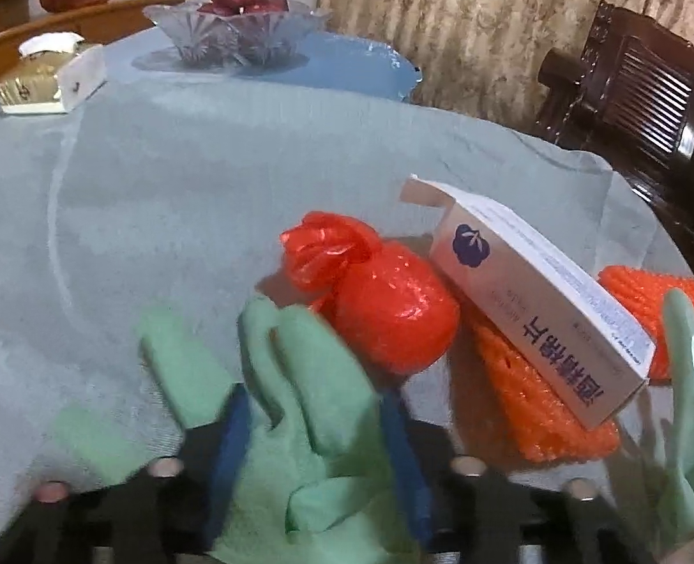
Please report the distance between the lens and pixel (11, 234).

Approximately 0.17 m.

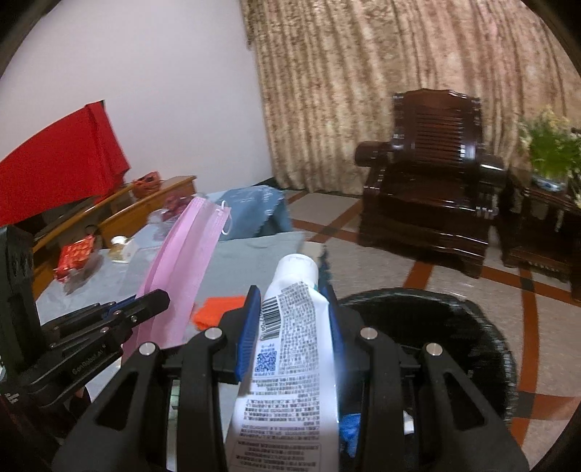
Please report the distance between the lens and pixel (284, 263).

Approximately 0.13 m.

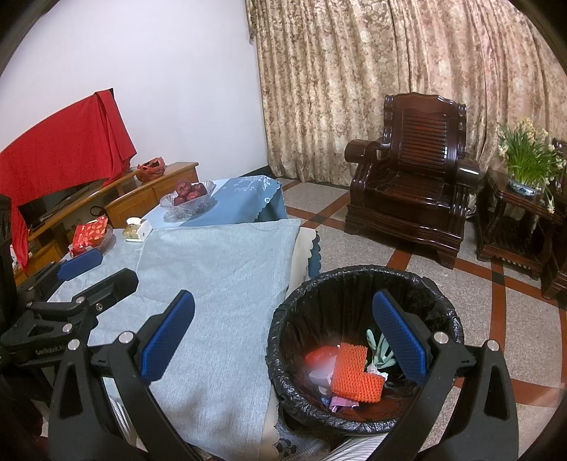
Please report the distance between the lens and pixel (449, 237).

Approximately 0.95 m.

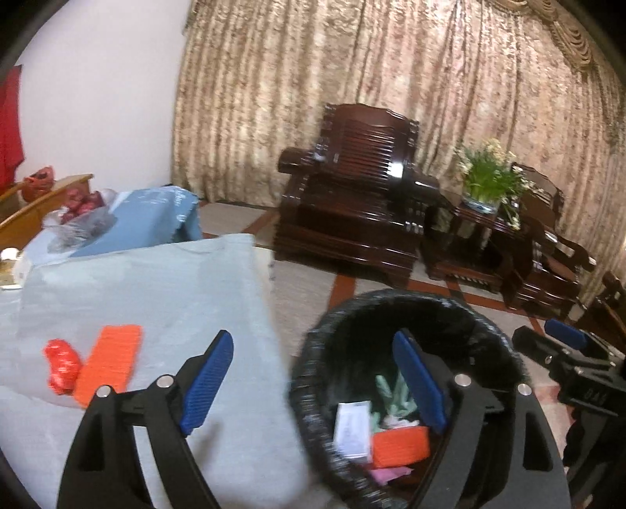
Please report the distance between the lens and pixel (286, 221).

Approximately 1.26 m.

